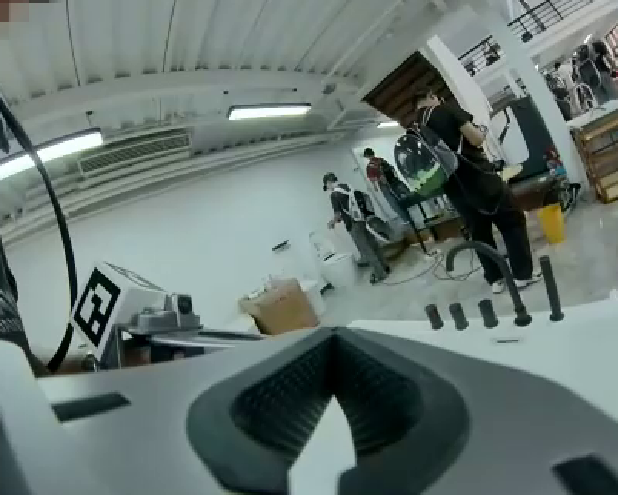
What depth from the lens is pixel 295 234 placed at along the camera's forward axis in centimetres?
350.1

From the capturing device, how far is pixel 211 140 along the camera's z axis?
277.3cm

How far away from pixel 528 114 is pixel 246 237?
3941 millimetres

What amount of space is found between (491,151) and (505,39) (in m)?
1.375

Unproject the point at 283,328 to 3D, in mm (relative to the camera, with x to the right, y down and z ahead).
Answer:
(-268, 839, 2426)

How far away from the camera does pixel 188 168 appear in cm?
252.7

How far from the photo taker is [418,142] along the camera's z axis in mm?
1225

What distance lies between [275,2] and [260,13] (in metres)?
0.148

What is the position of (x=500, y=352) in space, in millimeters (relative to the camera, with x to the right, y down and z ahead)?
(496, 302, 493)

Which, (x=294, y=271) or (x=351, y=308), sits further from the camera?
(x=294, y=271)

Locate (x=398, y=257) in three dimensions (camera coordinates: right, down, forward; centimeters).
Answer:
(129.7, 16.6, 325.9)

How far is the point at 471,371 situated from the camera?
0.201 ft

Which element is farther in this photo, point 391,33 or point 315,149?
point 315,149

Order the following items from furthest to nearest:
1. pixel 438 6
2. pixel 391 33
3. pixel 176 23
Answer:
pixel 391 33 > pixel 438 6 > pixel 176 23

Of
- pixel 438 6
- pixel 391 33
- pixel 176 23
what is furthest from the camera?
pixel 391 33

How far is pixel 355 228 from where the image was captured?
289.5 cm

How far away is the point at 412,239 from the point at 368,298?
134.7cm

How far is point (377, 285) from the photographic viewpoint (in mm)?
2779

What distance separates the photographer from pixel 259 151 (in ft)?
10.198

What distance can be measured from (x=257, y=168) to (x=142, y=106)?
6.064 ft

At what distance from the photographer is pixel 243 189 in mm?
3203

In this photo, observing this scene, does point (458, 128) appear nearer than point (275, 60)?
Yes

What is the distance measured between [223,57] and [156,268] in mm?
2287
